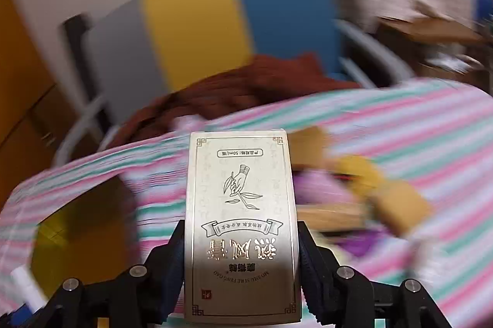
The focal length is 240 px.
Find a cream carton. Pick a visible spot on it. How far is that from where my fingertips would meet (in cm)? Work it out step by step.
Where the fingertips would meet: pixel (242, 228), depth ≈ 12.9 cm
Cream carton: pixel (241, 224), depth ≈ 10.3 cm
Ahead = object depth − fingertip depth = 10.3 − 12.9 = -2.6 cm
Right of the fingertips ≈ -0.1 cm
Down from the fingertips ≈ -0.9 cm
Straight-line distance = √(ahead² + right² + down²) = √((-2.6)² + (-0.1)² + (-0.9)²) = 2.8 cm
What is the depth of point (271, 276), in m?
0.091
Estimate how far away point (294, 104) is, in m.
0.464
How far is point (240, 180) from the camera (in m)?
0.111
